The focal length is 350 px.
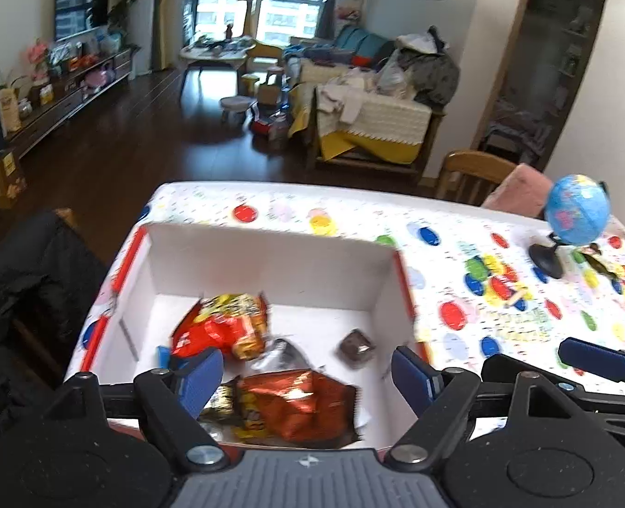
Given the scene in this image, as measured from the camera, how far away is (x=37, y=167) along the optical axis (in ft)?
5.938

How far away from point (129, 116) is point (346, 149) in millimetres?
1960

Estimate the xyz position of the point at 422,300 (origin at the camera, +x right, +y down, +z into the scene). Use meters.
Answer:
(0.153, 0.065, 0.468)

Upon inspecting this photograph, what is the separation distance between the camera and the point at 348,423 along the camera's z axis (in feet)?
0.778

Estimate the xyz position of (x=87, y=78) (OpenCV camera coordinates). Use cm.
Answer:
(-210.6, -168.9, 247.3)

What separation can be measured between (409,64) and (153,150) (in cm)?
180.6

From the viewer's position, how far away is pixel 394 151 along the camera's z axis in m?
2.075

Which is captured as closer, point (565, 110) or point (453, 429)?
point (453, 429)

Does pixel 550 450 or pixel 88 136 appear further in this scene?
pixel 88 136

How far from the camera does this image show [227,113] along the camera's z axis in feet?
9.122

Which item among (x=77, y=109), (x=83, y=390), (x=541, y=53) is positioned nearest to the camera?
(x=83, y=390)

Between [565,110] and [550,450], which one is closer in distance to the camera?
[550,450]

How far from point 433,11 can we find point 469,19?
536mm

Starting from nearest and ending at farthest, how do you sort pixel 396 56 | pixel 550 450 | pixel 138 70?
pixel 550 450
pixel 396 56
pixel 138 70

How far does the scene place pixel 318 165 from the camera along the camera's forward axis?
7.353 feet

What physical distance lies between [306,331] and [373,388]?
0.101 meters

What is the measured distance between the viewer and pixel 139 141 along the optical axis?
7.333 feet

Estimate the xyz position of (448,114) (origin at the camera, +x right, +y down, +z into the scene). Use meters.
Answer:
(0.886, -0.913, 2.020)

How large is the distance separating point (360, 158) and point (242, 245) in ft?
6.370

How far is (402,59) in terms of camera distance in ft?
6.664

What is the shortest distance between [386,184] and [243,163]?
929mm

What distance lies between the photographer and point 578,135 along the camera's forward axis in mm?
990

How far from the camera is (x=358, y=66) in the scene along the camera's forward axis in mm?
2579
